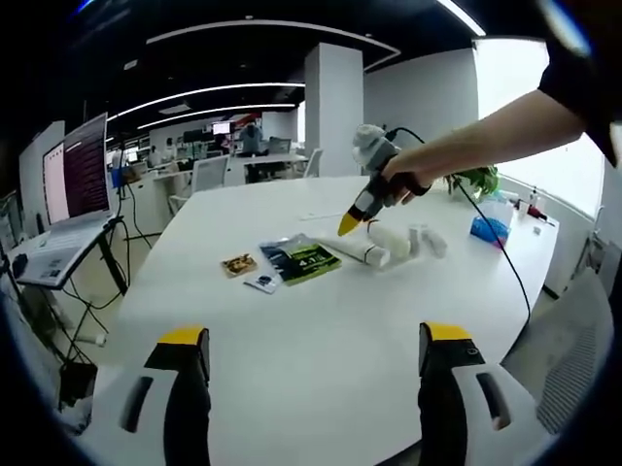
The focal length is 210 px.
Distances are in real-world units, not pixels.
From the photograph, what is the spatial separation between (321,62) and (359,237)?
10.122 feet

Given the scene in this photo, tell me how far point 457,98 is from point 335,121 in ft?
6.010

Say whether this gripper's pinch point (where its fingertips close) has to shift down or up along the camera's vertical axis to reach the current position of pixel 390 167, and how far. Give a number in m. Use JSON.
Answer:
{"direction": "up", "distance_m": 0.153}

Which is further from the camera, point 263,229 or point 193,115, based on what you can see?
point 193,115

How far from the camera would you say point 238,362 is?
20.1 centimetres

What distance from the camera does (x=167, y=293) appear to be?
29.5 cm

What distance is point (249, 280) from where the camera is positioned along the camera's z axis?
1.138 feet

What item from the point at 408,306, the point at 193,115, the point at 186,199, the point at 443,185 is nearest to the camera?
the point at 408,306

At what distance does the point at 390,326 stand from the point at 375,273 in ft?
0.419

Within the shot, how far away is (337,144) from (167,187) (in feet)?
8.127

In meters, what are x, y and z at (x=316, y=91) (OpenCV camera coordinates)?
(0.020, -2.128, 2.571)

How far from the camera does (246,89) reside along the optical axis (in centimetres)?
442.8

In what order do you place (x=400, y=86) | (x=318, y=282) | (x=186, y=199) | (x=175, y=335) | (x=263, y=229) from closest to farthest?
(x=175, y=335)
(x=318, y=282)
(x=263, y=229)
(x=186, y=199)
(x=400, y=86)

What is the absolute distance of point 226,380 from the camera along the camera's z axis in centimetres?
17.6

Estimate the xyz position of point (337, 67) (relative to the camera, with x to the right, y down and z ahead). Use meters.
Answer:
(0.343, -2.500, 2.346)

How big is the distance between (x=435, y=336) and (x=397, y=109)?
3699mm

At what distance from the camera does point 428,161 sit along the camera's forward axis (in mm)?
257

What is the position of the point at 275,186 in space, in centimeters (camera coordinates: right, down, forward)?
(-19.9, -23.2, 100.7)

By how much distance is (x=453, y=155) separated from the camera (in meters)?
0.230

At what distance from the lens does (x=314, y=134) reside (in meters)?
2.895

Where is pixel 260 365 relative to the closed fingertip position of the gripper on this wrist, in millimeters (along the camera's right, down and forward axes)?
(-62, 107, 76)

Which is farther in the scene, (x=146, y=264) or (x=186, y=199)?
(x=186, y=199)

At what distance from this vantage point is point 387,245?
420 mm

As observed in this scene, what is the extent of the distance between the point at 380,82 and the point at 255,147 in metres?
2.748

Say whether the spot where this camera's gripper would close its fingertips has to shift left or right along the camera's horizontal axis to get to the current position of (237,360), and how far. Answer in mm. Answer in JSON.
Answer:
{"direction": "left", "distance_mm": 92}

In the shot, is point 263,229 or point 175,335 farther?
point 263,229

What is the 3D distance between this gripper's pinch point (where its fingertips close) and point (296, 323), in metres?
0.162
